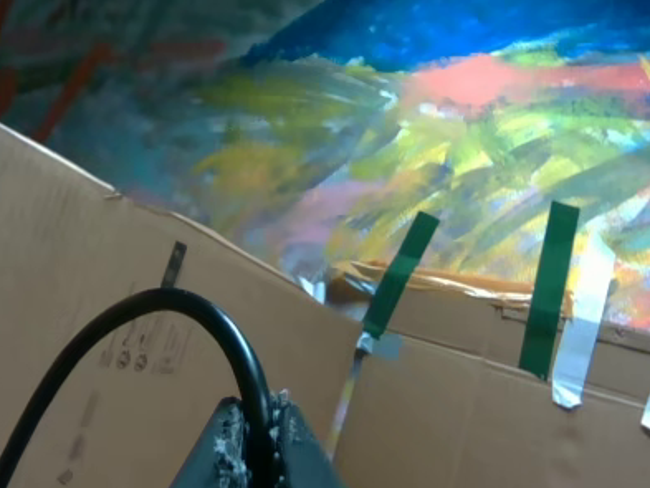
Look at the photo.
* **the spot at (100, 209)/the spot at (447, 52) farther from lens:** spot at (447, 52)
* **the spot at (462, 98)/the spot at (136, 339) farther from lens:** spot at (462, 98)
* **estimated 3D distance, the spot at (136, 339) to the spot at (462, 98) (cm):** 91.0
* **the spot at (564, 222) distance from lens (cm):** 102.5
* **viewer distance to the spot at (430, 287) (cm):** 106.6
